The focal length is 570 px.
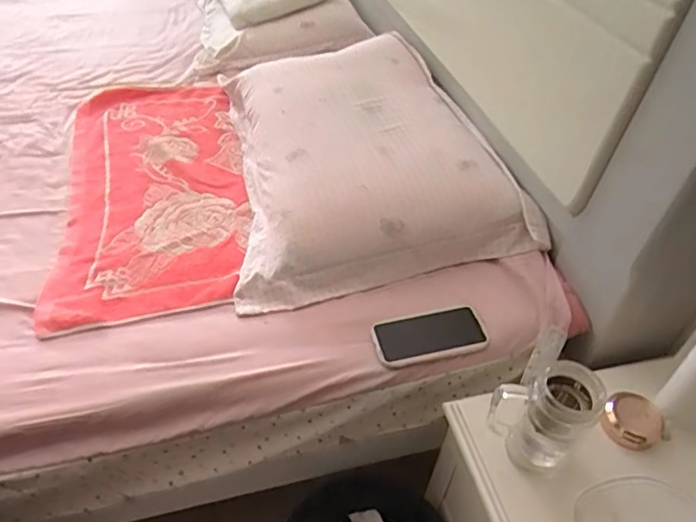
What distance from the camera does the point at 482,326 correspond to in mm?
814

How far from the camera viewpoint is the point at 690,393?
0.724 m

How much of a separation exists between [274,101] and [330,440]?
639mm

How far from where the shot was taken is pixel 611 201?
2.535 ft

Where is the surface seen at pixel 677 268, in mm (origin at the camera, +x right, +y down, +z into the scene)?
(467, 11, 803)

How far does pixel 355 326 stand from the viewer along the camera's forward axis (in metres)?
0.832

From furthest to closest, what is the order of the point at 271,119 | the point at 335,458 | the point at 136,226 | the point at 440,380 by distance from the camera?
the point at 271,119 → the point at 136,226 → the point at 335,458 → the point at 440,380

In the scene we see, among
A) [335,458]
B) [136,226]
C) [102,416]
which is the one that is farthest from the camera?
[136,226]

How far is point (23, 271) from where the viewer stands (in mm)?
916

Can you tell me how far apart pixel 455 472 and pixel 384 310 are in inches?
9.94

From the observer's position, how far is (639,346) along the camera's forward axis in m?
0.880

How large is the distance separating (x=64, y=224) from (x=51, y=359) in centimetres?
30.0

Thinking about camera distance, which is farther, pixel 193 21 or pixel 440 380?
pixel 193 21

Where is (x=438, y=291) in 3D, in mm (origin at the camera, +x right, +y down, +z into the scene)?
(138, 46, 869)

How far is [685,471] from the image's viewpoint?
70.2cm

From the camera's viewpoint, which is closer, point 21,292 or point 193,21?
point 21,292

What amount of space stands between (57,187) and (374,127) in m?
0.609

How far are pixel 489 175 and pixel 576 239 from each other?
0.181 m

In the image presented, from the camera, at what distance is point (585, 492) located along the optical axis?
2.200 feet

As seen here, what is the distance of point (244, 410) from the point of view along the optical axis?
2.425 ft

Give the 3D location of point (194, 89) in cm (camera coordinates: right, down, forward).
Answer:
(-36.1, -40.6, 134.2)

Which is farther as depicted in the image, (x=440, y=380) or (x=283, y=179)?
(x=283, y=179)

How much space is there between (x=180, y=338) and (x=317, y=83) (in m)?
0.604
